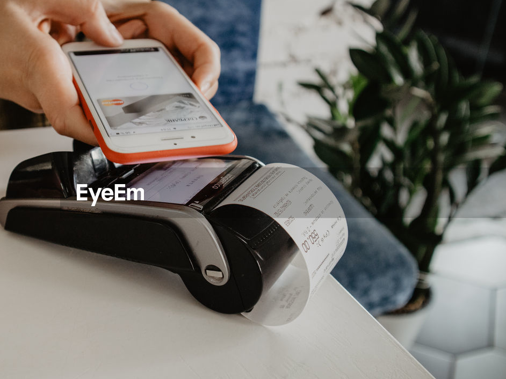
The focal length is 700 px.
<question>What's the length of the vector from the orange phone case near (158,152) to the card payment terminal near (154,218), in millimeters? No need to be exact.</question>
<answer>43 mm.</answer>
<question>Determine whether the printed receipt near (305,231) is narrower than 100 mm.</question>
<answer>Yes.</answer>
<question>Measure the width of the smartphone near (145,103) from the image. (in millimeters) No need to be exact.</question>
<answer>70 mm.</answer>
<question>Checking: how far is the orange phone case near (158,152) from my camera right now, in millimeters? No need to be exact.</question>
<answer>373 mm.</answer>
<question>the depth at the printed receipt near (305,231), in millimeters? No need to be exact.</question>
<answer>335 mm.</answer>
